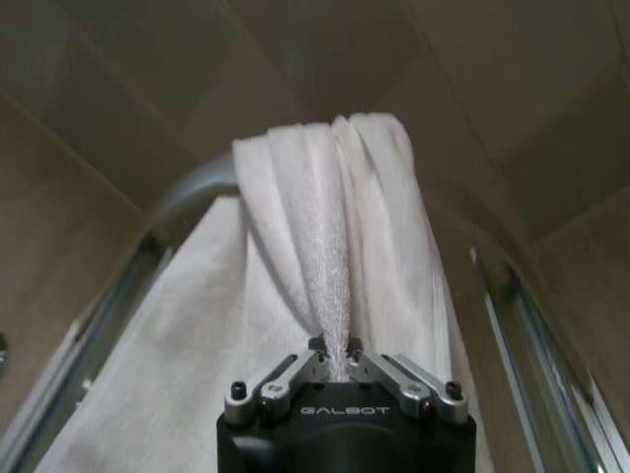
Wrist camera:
camera proximity the curved shower rail at pixel (187, 193) vs point (318, 44) = the curved shower rail at pixel (187, 193)
point (252, 73) camera depth = 78.1 cm
point (546, 429) depth value = 39.0 cm
